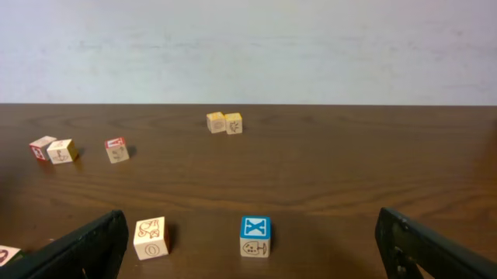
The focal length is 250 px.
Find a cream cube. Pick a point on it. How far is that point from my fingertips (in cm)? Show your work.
Where the fingertips would meet: pixel (245, 230), depth ~ 9.5 cm
Cream cube: pixel (63, 151), depth ~ 40.7 cm
Forward = object depth - fingertip depth = 40.7 - 9.5 = 31.2 cm
Right of the fingertips ~ -29.8 cm
Down from the fingertips ~ -1.4 cm
Total distance = sqrt(forward**2 + right**2 + down**2) = sqrt(31.2**2 + (-29.8)**2 + (-1.4)**2) = 43.2 cm
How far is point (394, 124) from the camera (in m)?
0.514
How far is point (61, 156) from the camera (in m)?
0.412
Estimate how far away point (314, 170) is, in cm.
39.1
